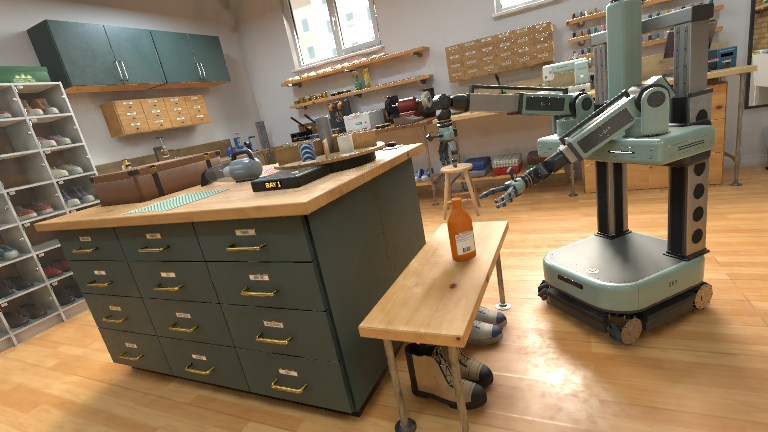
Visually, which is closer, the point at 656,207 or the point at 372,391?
the point at 372,391

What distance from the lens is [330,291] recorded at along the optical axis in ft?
4.133

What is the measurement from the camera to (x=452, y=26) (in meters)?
3.964

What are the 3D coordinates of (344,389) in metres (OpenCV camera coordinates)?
(-0.138, 0.607, 1.332)

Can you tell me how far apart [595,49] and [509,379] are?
1.471m

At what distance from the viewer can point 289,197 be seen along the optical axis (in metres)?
1.193

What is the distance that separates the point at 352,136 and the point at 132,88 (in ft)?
10.631

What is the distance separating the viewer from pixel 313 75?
4.544 meters

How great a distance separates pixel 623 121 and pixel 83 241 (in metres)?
2.312

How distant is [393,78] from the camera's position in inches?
173.22

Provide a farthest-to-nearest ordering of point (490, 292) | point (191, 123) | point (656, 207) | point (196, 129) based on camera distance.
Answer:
point (196, 129)
point (191, 123)
point (656, 207)
point (490, 292)

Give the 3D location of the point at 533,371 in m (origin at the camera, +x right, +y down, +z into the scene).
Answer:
(0.588, 0.611, 1.498)

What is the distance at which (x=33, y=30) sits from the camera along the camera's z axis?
3.037 meters

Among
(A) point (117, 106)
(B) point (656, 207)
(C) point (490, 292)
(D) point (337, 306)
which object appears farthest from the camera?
(A) point (117, 106)

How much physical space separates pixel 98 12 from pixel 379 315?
4.168 metres

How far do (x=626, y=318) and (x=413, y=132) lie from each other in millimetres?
3371

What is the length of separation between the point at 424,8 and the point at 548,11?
1230 millimetres

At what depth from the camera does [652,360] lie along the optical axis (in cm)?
143.6

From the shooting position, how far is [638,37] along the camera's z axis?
148.3cm

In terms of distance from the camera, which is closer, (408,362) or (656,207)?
(408,362)

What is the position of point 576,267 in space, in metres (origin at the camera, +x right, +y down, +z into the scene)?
(0.854, 0.228, 1.690)

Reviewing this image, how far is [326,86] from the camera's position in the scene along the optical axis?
188.35 inches

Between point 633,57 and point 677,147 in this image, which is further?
point 633,57
